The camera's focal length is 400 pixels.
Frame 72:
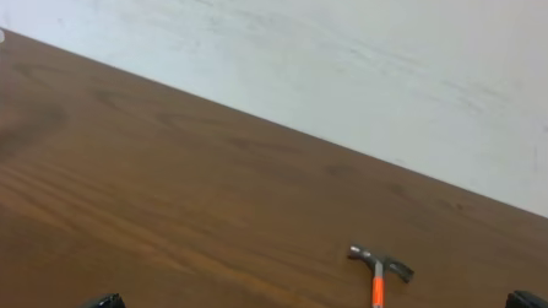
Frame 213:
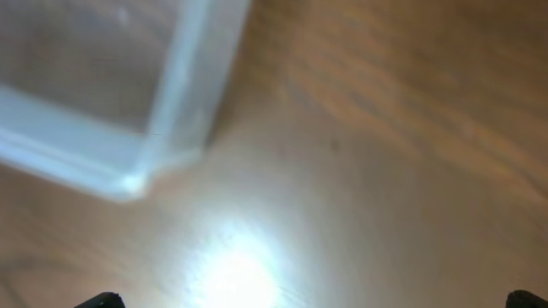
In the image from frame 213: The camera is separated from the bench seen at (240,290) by 0.30 m.
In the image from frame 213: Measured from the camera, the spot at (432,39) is 0.26 m away.
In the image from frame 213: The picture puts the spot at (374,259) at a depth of 0.27 m.
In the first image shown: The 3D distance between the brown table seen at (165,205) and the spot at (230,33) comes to 0.30 m.
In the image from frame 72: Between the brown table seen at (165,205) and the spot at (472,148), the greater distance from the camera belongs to the spot at (472,148).
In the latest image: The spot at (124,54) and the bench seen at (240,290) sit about 0.19 m from each other.
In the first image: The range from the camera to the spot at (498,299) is 0.38 m.
